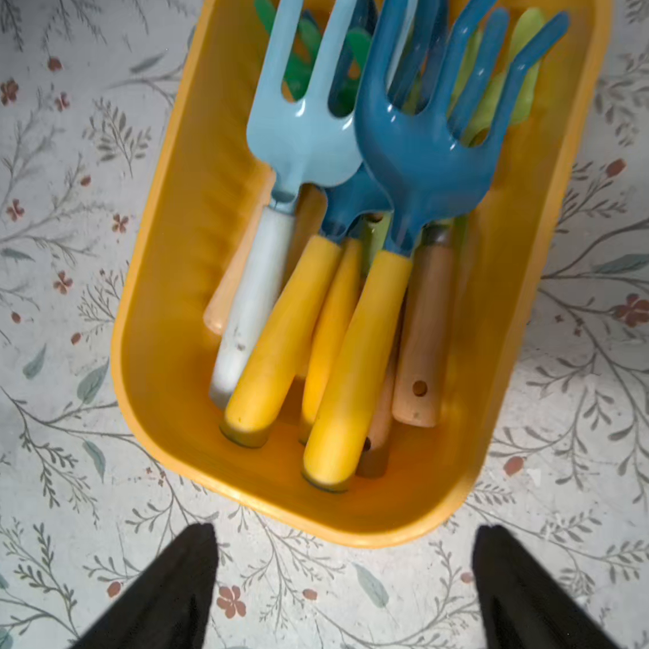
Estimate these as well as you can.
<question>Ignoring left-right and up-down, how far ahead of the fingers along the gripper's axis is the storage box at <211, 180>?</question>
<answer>about 15 cm</answer>
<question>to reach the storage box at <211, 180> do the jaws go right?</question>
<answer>no</answer>
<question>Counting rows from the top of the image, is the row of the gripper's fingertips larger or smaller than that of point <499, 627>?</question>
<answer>smaller</answer>
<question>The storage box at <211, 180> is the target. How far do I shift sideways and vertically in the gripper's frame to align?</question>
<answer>8 cm to the left / 6 cm up</answer>
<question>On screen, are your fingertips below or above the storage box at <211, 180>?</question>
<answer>below</answer>
